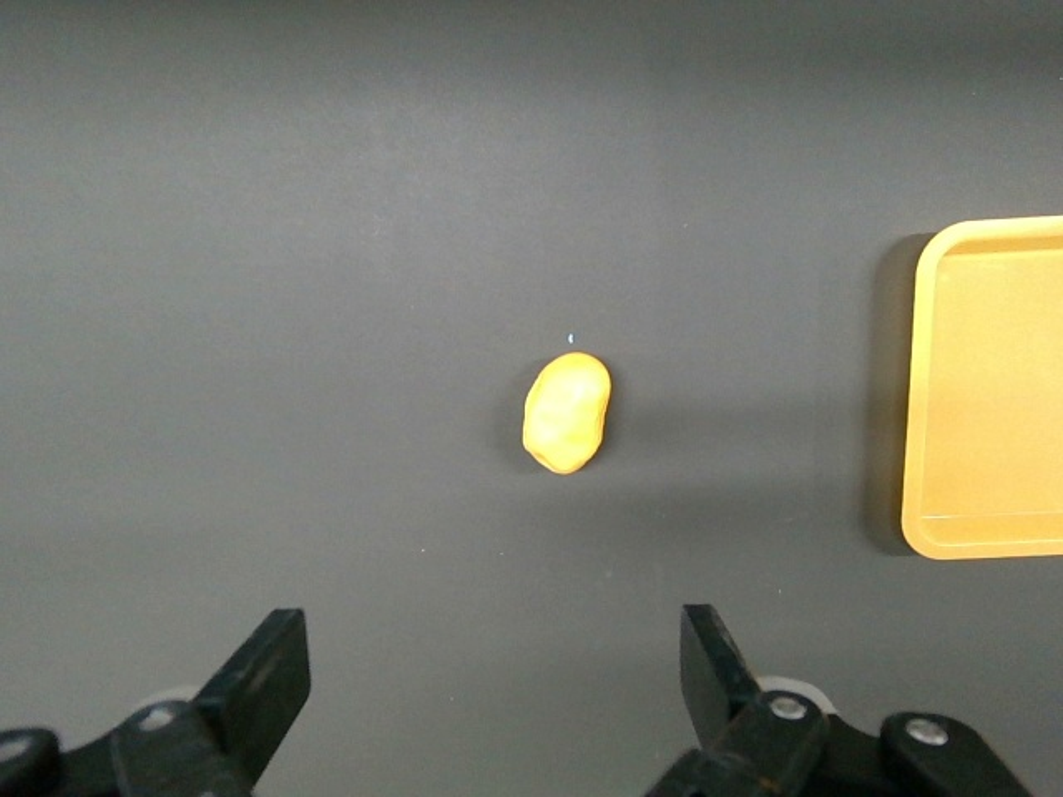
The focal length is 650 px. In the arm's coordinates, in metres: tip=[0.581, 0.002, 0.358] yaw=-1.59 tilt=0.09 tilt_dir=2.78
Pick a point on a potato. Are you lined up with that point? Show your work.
Potato: at (567, 414)
Spot straight below the gripper: (535, 415)
Gap right in the image ≈ 0.023 m
Gap up in the image ≈ 0.001 m
Image right, in the arm's axes = (cos(yaw), sin(yaw)) = (cos(-1.59), sin(-1.59)) = (-0.019, -1.000)
Image up, in the arm's axes = (-sin(yaw), cos(yaw)) = (1.000, -0.019)
Move = gap right × image right + gap up × image up = 0.023 × (-0.019, -1.000) + 0.001 × (1.000, -0.019) = (0.001, -0.023) m
Goal = tip + move = (0.581, 0.002) + (0.001, -0.023) = (0.582, -0.021) m
Length of the move = √(0.001² + (-0.023)²) = 0.023 m
Lined up (within 0.02 m)? 0.023 ≥ 0.02, so no
